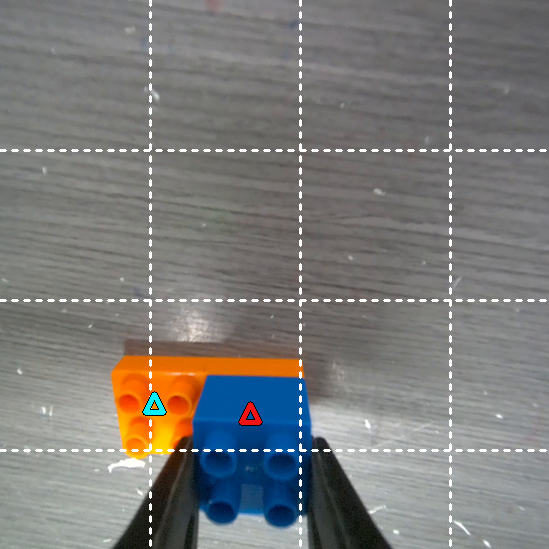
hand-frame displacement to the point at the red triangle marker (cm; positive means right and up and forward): [0, 2, 0]
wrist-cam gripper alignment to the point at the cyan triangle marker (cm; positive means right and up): [-4, 1]
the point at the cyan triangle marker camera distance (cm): 10
